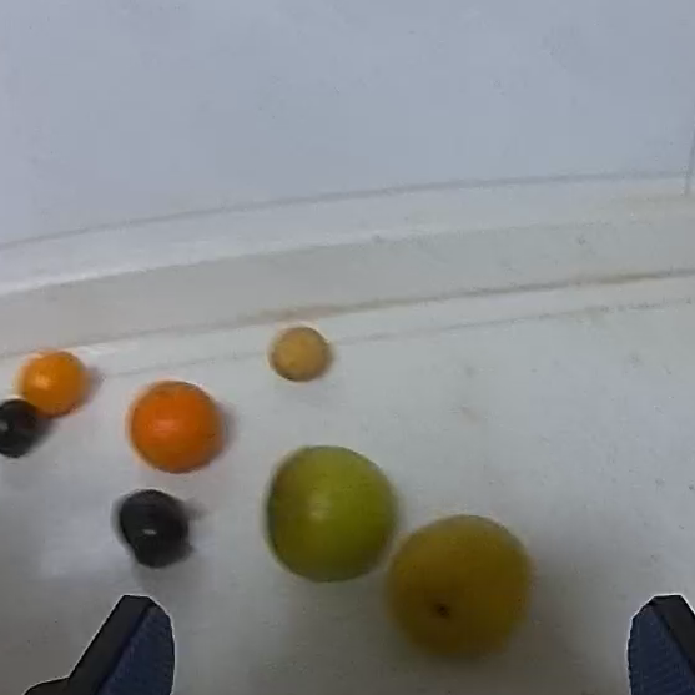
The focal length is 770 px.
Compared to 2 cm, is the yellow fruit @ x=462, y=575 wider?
Yes
